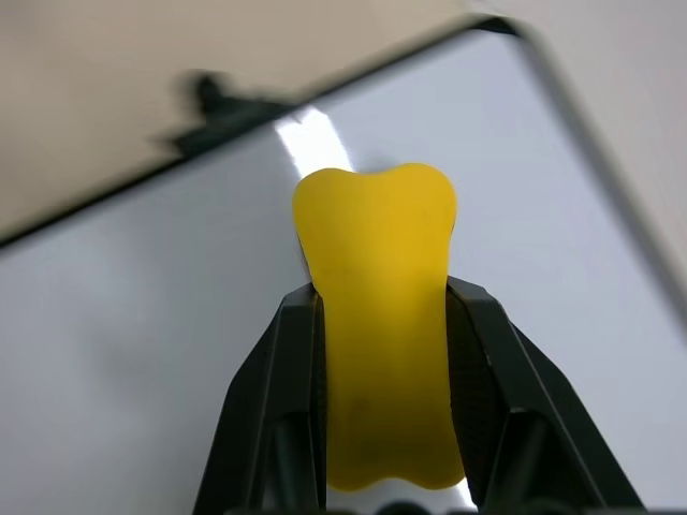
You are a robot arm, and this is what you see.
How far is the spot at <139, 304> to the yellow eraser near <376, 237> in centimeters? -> around 6.3 cm
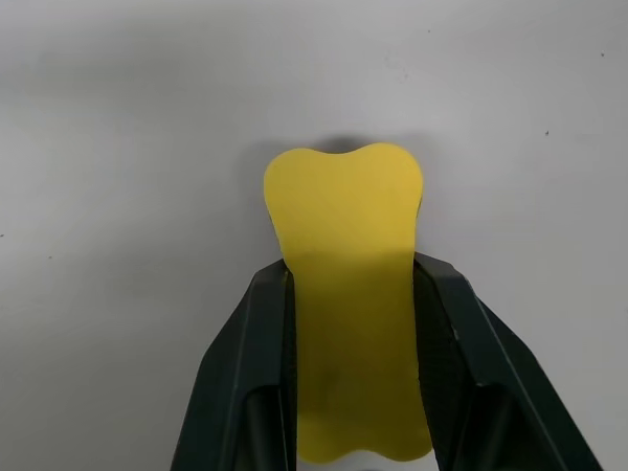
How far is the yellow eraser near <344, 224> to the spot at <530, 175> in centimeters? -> around 5.8 cm
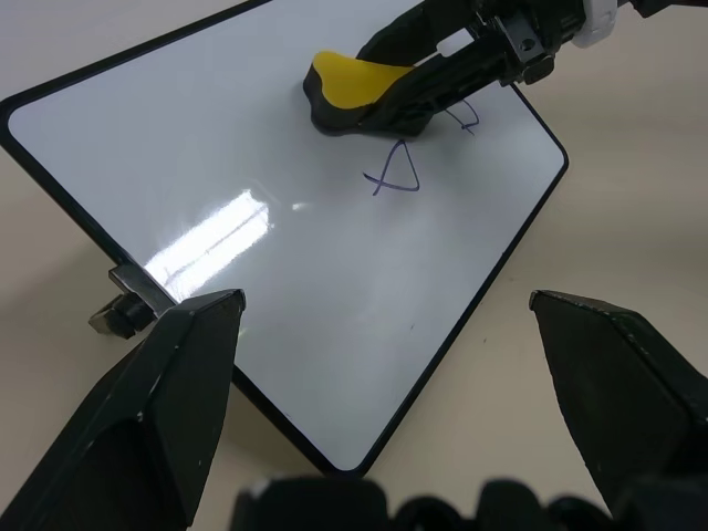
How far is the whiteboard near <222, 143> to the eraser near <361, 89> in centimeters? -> around 7.2 cm
